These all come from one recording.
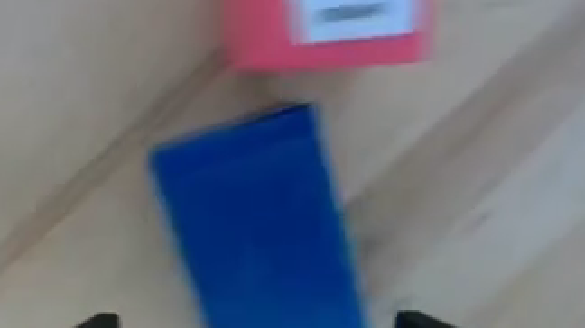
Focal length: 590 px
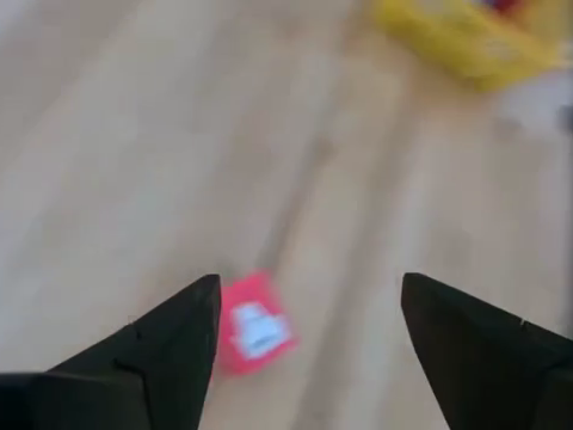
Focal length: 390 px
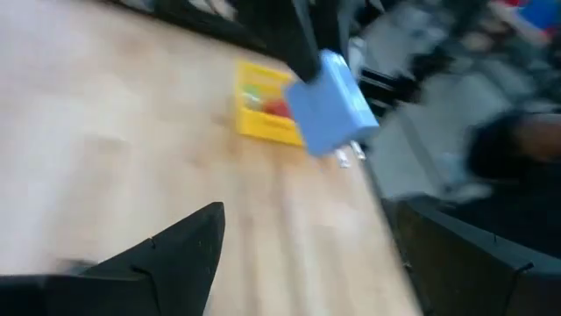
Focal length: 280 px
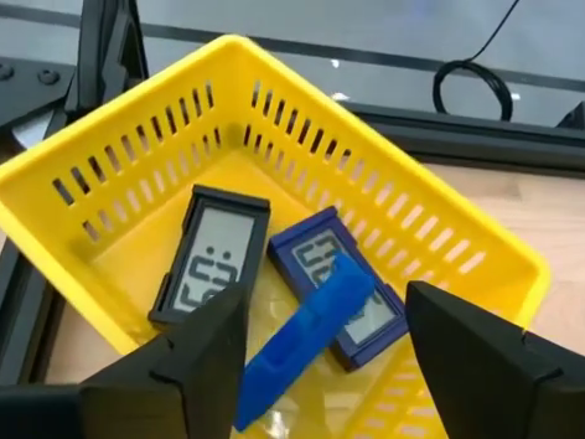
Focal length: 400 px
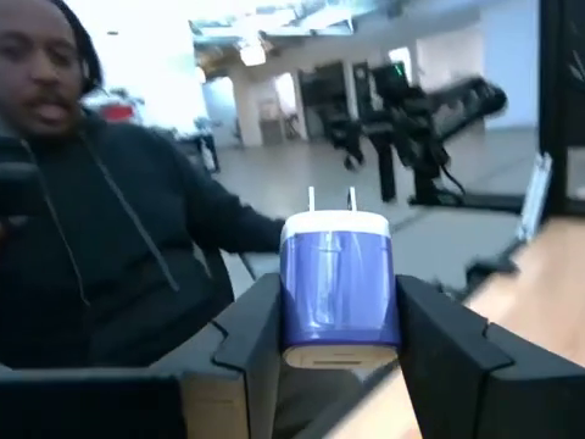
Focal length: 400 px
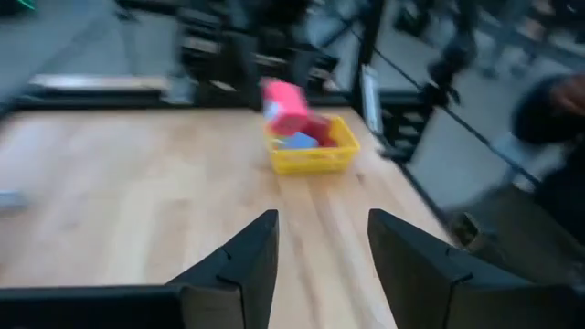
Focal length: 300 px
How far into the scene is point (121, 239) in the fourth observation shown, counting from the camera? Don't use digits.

one hundred seventy-two millimetres

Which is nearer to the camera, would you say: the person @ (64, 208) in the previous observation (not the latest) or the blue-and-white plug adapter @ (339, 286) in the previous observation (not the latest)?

the blue-and-white plug adapter

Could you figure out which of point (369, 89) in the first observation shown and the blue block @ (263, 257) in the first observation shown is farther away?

point (369, 89) in the first observation shown

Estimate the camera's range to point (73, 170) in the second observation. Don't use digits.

one hundred ninety-six millimetres

